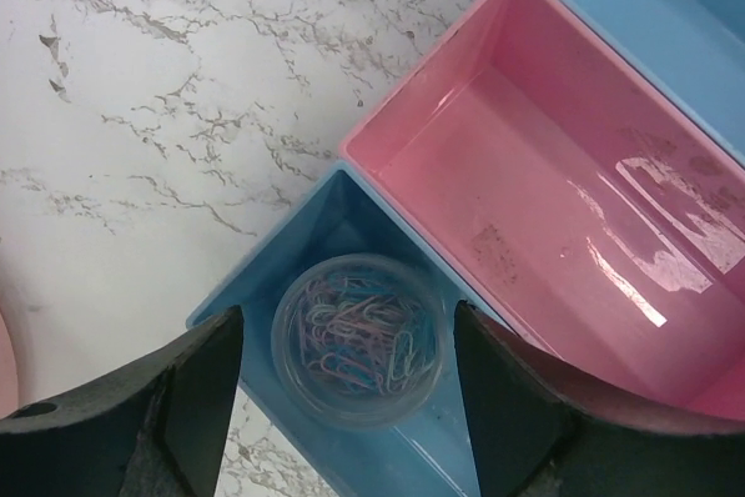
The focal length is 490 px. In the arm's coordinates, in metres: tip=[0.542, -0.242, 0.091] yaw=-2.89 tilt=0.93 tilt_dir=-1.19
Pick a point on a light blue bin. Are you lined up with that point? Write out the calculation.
Light blue bin: at (668, 10)
Spot straight below the gripper: (360, 311)
Gap right in the picture: about 0.120 m
Gap up in the picture: about 0.119 m
Picture right, in the arm's axes = (cos(yaw), sin(yaw)) = (cos(-2.89), sin(-2.89)) = (-0.969, -0.249)
Picture up, in the arm's axes = (-sin(yaw), cos(yaw)) = (0.249, -0.969)
Move = gap right * picture right + gap up * picture up = 0.120 * (-0.969, -0.249) + 0.119 * (0.249, -0.969) = (-0.087, -0.145) m
New position = tip + move = (0.542, -0.242) + (-0.087, -0.145) = (0.455, -0.387) m
Length of the move = sqrt((-0.087)^2 + (-0.145)^2) = 0.169 m
Lined up (within 0.02 m)? 0.169 >= 0.02, so no
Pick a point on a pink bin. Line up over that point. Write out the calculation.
Pink bin: at (565, 189)
Spot straight below the gripper: (360, 311)
Gap right in the picture: about 0.080 m
Gap up in the picture: about 0.047 m
Picture right, in the arm's axes = (cos(yaw), sin(yaw)) = (cos(-2.89), sin(-2.89)) = (-0.969, -0.249)
Picture up, in the arm's axes = (-sin(yaw), cos(yaw)) = (0.249, -0.969)
Move = gap right * picture right + gap up * picture up = 0.080 * (-0.969, -0.249) + 0.047 * (0.249, -0.969) = (-0.066, -0.065) m
New position = tip + move = (0.542, -0.242) + (-0.066, -0.065) = (0.476, -0.307) m
Length of the move = sqrt((-0.066)^2 + (-0.065)^2) = 0.093 m
Lined up already (within 0.02 m)? 0.093 >= 0.02, so no
